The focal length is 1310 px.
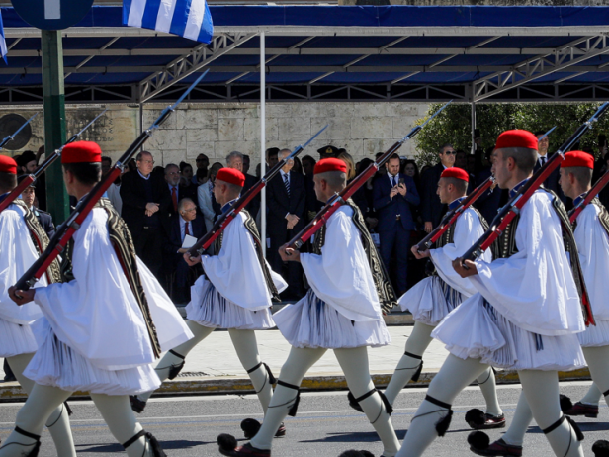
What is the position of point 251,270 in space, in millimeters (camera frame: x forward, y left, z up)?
(9767, 389, -310)

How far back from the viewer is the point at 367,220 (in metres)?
17.4

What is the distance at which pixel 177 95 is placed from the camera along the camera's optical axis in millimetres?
23571

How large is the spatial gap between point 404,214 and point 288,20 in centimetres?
304

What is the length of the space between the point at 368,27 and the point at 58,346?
10693 mm

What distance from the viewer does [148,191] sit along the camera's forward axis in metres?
17.0

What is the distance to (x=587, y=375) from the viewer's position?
12513 mm

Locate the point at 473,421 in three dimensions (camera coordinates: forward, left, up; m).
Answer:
(9.64, -1.24, -1.42)

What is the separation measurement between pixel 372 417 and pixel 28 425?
2.32 metres

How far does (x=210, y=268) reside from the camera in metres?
9.86

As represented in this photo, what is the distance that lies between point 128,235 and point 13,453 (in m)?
1.18

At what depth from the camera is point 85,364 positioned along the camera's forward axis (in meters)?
6.42

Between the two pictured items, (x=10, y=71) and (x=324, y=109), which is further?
(x=324, y=109)

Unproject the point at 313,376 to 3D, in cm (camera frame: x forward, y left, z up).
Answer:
(1231, -9, -138)

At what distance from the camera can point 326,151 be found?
56.8ft

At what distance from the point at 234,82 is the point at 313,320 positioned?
1363cm

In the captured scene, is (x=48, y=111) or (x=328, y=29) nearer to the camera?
(x=48, y=111)

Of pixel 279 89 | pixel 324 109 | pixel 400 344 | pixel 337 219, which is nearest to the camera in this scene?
pixel 337 219

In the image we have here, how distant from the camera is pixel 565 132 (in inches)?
1413

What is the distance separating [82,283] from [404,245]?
11.4 meters

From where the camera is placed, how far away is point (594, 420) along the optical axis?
398 inches

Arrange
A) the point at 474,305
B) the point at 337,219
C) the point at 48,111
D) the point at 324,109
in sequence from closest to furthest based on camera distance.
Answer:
1. the point at 474,305
2. the point at 337,219
3. the point at 48,111
4. the point at 324,109

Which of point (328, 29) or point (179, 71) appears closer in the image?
point (328, 29)
